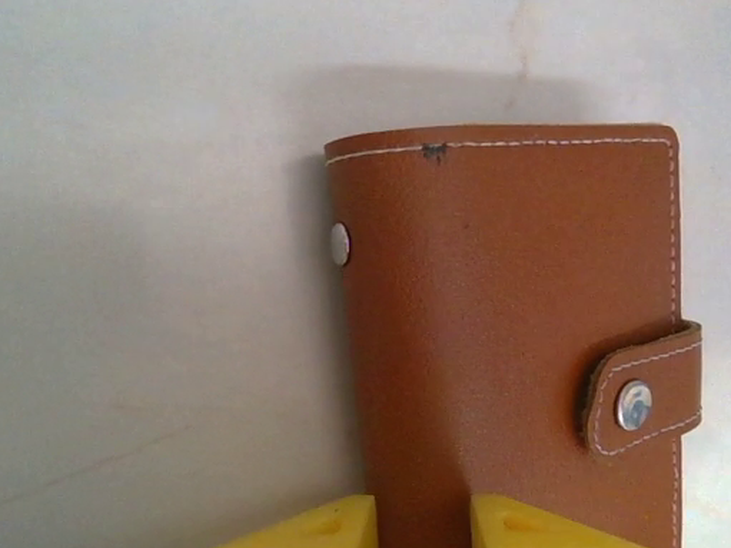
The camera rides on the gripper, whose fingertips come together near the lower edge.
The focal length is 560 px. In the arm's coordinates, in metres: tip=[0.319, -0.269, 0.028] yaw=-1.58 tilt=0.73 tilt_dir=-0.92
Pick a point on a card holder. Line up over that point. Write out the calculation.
Card holder: at (512, 344)
Where the gripper would land: (422, 523)
Error right in the picture ~ 0.013 m
Error up in the picture ~ 0.030 m
Picture right, in the arm's axes = (cos(yaw), sin(yaw)) = (cos(-1.58), sin(-1.58)) = (-0.009, -1.000)
Picture up, in the arm's axes = (-sin(yaw), cos(yaw)) = (1.000, -0.009)
Move = error right * picture right + error up * picture up = 0.013 * (-0.009, -1.000) + 0.030 * (1.000, -0.009) = (0.030, -0.013) m
New position = tip + move = (0.319, -0.269) + (0.030, -0.013) = (0.349, -0.282) m
Distance to move = sqrt(0.030**2 + (-0.013)**2) = 0.033 m
Lined up to begin with (within 0.02 m)? 0.033 >= 0.02, so no
